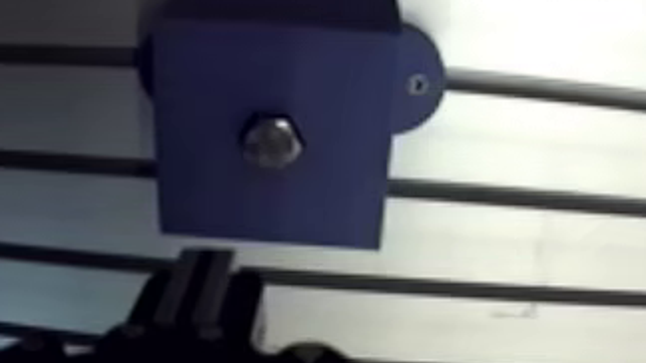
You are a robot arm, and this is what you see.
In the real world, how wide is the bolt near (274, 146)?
The bolt near (274, 146): about 1.8 centimetres.

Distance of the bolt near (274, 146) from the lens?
23.2 centimetres from the camera.

